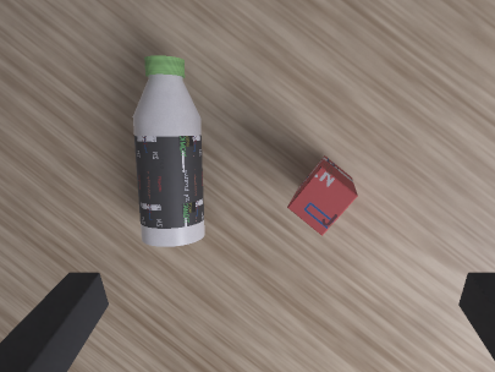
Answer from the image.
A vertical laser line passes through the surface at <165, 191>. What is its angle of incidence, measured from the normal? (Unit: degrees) Around 17 deg
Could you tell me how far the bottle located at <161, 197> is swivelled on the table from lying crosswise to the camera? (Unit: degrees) Around 90 deg
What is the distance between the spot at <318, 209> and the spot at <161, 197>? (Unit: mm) Around 124mm
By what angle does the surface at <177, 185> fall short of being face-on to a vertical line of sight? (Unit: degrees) Around 38 deg
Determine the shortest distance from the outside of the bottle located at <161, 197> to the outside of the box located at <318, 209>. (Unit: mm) Around 80mm
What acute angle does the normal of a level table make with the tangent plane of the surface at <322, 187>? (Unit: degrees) Around 90 deg
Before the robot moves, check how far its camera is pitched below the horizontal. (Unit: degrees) Around 72 deg
